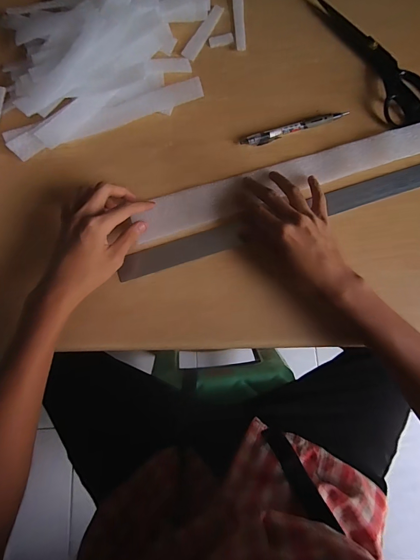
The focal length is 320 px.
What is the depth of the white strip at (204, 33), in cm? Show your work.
Edges: (220, 6), (186, 58)
Actual size parallel to the image plane ≈ 8.9 cm
Apparent size = √((220 - 186)² + (58 - 6)²) = 62 px
Distance from the camera = focal length × actual size / apparent size = 320 × 8.9 / 62 = 45.9 cm
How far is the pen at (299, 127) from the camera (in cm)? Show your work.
Edges: (240, 144), (348, 113)
Actual size parallel to the image plane ≈ 14.7 cm
Apparent size = √((348 - 240)² + (144 - 113)²) = 112 px
Distance from the camera = focal length × actual size / apparent size = 320 × 14.7 / 112 = 42.0 cm
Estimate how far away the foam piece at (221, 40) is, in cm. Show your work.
Edges: (208, 43), (233, 38)
Actual size parallel to the image plane ≈ 3.7 cm
Apparent size = √((233 - 208)² + (43 - 38)²) = 25 px
Distance from the camera = focal length × actual size / apparent size = 320 × 3.7 / 25 = 47.4 cm
